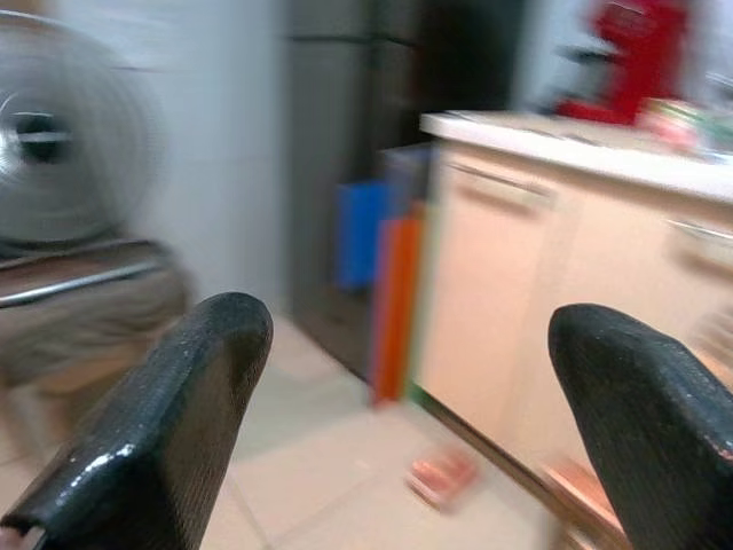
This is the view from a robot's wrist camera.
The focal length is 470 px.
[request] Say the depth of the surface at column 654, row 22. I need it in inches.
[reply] 33.1 inches, roughly.
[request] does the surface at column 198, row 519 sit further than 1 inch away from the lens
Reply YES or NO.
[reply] YES.
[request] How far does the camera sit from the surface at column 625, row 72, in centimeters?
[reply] The camera is 88.9 centimeters from the surface at column 625, row 72.
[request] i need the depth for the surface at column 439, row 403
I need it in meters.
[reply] The camera is 1.151 meters from the surface at column 439, row 403.
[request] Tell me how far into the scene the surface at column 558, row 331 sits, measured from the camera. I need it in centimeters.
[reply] Maybe 9.9 centimeters.
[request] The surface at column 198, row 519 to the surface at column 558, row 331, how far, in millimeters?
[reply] I'd say 77 millimeters.
